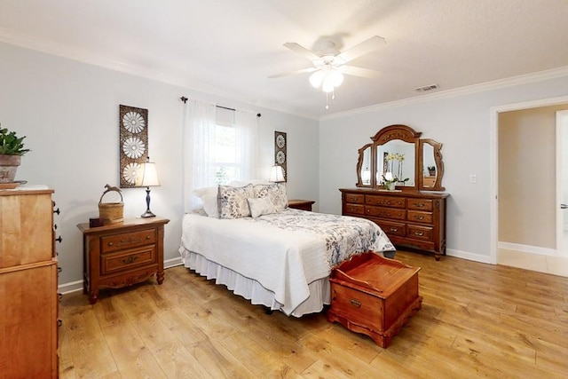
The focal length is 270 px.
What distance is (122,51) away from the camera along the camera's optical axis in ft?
9.07

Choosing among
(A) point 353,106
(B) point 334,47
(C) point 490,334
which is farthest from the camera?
(A) point 353,106

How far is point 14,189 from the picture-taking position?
141 centimetres

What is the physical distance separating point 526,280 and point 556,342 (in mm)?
1366

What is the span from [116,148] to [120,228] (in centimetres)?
98

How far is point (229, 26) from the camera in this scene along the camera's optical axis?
227 cm

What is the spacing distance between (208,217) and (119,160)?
3.87ft

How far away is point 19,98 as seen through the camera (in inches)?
98.6

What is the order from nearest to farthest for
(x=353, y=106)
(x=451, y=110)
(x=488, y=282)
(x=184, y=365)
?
(x=184, y=365), (x=488, y=282), (x=451, y=110), (x=353, y=106)

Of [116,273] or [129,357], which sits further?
[116,273]

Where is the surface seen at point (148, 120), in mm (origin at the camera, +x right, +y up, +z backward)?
(-1637, 837, -3293)

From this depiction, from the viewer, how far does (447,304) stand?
255cm

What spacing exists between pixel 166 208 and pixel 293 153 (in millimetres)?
2585

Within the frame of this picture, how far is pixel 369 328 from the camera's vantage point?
200 cm

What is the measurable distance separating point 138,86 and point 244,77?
1263mm

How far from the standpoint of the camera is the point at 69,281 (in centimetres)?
281

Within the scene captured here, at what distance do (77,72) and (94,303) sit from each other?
2313mm

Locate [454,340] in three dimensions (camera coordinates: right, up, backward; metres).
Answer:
(1.26, -1.11, -2.01)

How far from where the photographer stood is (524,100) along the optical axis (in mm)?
3439

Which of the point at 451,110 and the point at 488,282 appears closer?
the point at 488,282

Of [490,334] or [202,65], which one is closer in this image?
[490,334]

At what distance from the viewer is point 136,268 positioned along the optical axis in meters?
2.80

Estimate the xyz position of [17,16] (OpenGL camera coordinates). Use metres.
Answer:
(-2.12, 1.38, -2.17)
